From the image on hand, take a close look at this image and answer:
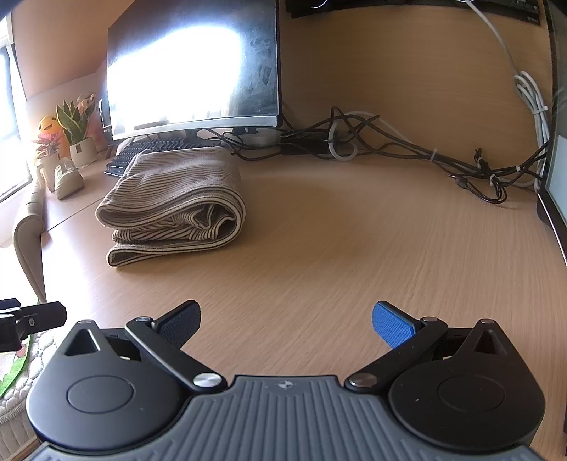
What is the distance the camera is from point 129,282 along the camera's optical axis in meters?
0.231

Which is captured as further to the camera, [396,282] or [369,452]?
[396,282]

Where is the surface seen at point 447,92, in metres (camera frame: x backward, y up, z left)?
(-0.307, 0.231, -0.259)

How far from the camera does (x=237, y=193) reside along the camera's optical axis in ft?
0.824

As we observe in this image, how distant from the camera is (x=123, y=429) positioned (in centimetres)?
3.5

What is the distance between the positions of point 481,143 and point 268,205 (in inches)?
13.88

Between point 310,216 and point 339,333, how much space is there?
15.2 centimetres

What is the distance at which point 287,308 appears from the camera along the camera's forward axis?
0.185 metres

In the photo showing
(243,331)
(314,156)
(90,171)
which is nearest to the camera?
(243,331)

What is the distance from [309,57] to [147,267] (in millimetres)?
452

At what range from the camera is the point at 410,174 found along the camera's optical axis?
1.162 ft

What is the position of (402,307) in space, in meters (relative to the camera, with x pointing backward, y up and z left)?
(-0.170, -0.048, -0.084)

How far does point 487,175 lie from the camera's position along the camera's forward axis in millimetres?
301

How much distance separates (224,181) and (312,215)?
101 mm

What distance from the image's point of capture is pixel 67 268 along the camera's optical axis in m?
0.264

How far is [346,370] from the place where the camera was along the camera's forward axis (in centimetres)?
13.8

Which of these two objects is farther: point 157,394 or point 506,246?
point 506,246

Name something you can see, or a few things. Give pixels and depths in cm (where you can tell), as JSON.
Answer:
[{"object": "monitor screen", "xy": [184, 75], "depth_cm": 38.7}, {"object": "window", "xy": [11, 135]}]
